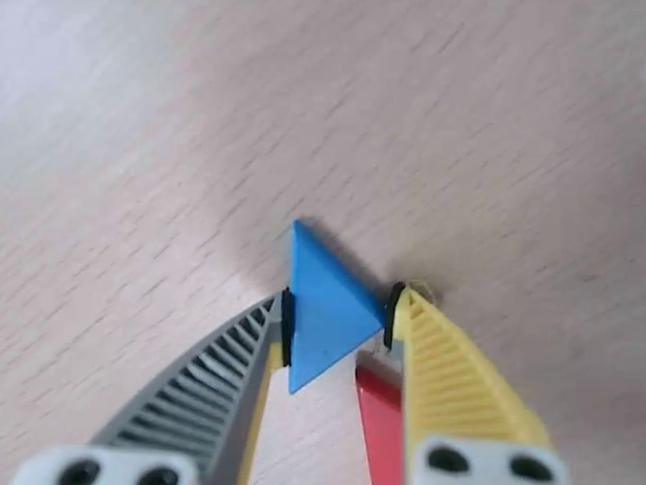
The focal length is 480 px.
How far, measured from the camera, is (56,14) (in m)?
0.085

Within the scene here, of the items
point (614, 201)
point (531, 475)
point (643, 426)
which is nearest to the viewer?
point (531, 475)

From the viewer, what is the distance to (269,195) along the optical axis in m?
0.099

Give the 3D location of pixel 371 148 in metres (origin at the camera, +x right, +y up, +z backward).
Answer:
(0.010, 0.018, -0.094)

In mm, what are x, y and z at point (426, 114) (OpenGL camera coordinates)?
(20, 24, -91)

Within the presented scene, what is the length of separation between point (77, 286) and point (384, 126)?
7.8 cm

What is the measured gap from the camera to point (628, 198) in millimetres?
98

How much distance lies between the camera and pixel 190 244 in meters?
0.104

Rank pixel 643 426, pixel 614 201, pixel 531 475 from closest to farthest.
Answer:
pixel 531 475
pixel 614 201
pixel 643 426

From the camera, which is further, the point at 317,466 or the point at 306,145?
the point at 317,466

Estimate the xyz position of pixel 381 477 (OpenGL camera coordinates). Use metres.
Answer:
(0.015, -0.062, -0.128)

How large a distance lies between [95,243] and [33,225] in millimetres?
14

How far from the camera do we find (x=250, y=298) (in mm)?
110

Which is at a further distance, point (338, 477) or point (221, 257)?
point (338, 477)

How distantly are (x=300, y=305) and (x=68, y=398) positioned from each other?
0.224 ft

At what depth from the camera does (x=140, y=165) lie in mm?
97

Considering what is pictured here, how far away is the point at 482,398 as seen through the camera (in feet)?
0.290

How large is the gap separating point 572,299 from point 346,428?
6.4 centimetres

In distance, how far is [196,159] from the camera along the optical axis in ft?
0.314

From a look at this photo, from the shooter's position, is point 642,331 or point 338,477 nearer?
point 642,331

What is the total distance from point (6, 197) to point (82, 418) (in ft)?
0.205

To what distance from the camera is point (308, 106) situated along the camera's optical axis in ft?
0.298

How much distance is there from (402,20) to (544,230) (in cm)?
5.2
